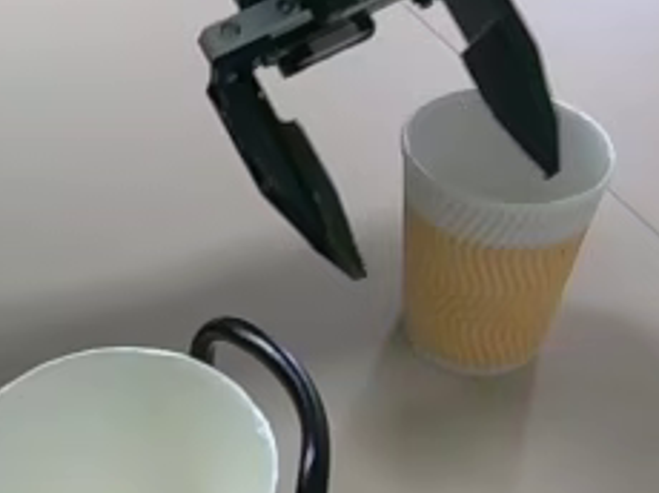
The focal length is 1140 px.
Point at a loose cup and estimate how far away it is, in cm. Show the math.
Location: (494, 230)
Edge pixels: (402, 220), (580, 249)
Apparent span = √((580 - 402)² + (249 - 220)²) = 180 px
Real span ≈ 5.9 cm
Distance from the camera = focal length × real span / apparent span = 1140 × 5.9 / 180 = 37.4 cm
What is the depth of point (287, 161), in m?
0.35
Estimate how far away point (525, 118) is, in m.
0.36
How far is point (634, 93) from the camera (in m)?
0.55
